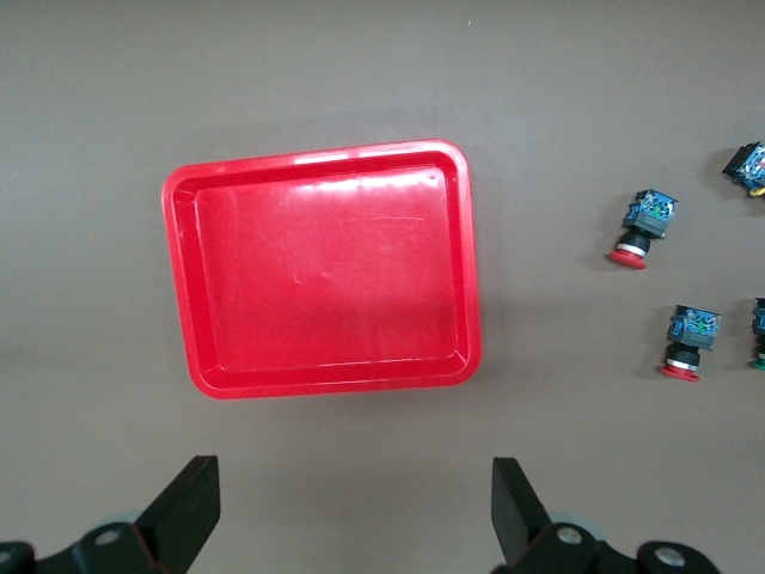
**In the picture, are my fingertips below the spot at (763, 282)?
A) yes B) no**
A) yes

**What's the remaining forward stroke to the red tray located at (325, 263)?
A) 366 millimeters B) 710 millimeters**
A) 366 millimeters

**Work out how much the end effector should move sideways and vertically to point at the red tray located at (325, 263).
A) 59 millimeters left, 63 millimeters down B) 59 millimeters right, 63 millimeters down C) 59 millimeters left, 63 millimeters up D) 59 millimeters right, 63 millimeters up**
C) 59 millimeters left, 63 millimeters up

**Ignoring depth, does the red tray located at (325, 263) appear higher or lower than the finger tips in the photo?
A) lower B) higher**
B) higher

